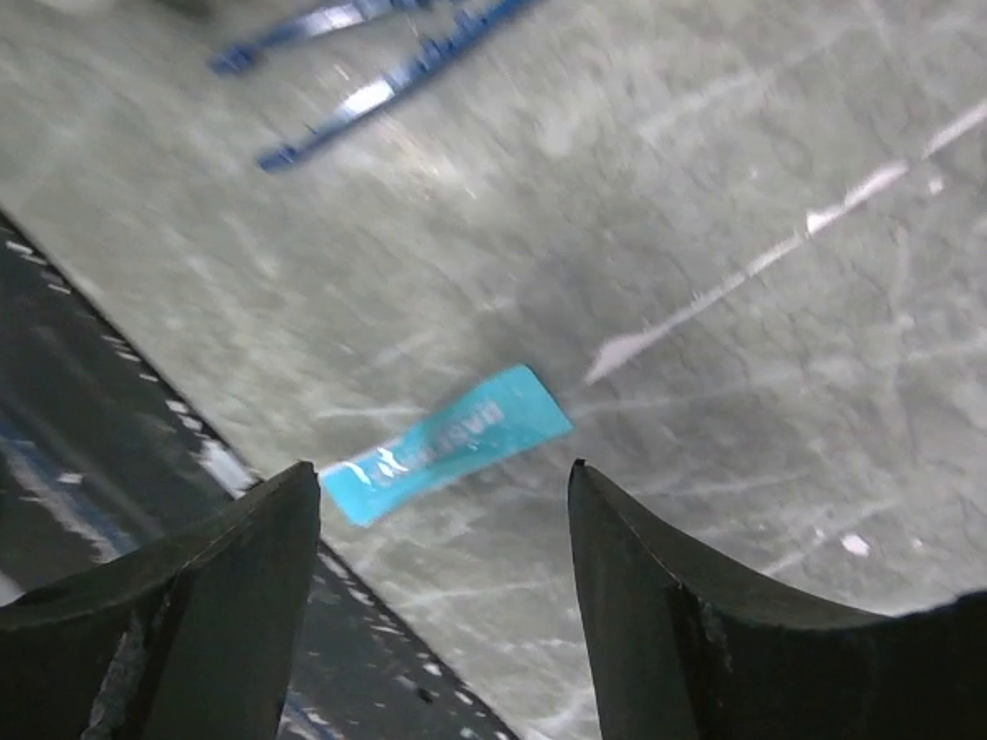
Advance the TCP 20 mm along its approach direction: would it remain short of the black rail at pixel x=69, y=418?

yes

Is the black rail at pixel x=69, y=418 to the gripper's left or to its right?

left

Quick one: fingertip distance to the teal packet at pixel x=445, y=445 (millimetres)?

45

